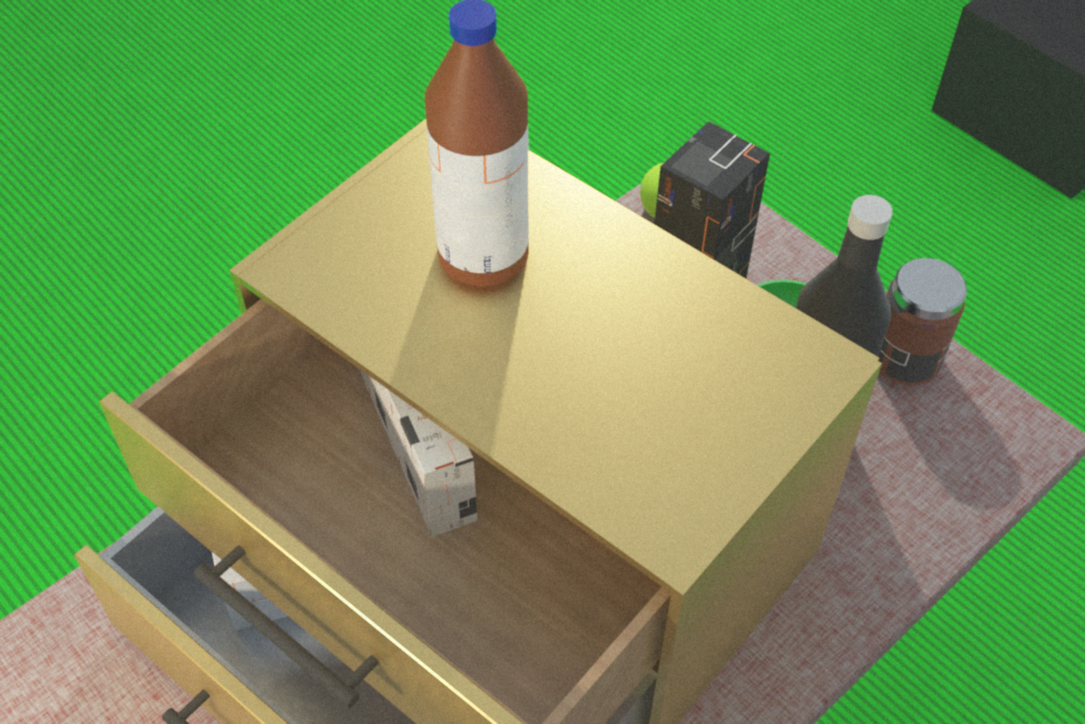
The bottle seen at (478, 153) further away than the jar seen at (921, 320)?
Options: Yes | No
No
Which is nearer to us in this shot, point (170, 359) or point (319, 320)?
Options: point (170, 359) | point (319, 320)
point (319, 320)
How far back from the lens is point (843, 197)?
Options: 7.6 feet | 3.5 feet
7.6 feet
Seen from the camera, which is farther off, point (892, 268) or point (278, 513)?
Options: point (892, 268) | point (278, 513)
point (892, 268)
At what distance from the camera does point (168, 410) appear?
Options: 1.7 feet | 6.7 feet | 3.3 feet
3.3 feet
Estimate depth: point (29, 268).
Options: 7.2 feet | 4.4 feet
7.2 feet
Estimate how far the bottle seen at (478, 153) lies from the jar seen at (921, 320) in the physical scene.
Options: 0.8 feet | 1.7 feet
1.7 feet
